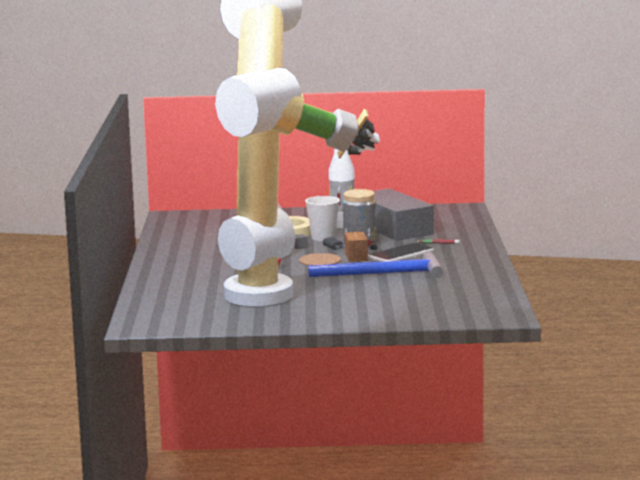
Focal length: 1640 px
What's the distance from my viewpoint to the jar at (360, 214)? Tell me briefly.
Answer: The jar at (360, 214) has a depth from the camera of 3.72 m.
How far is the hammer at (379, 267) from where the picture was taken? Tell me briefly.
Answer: The hammer at (379, 267) sits 3.54 m from the camera.
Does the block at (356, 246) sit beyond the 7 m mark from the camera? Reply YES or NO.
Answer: NO
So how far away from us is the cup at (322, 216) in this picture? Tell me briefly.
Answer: The cup at (322, 216) appears at a camera distance of 3.79 m.
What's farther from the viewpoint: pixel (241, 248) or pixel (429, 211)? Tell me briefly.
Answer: Depth comparison of pixel (241, 248) and pixel (429, 211): the farther is pixel (429, 211).
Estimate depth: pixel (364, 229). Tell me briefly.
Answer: The camera sees pixel (364, 229) at a depth of 3.73 m.
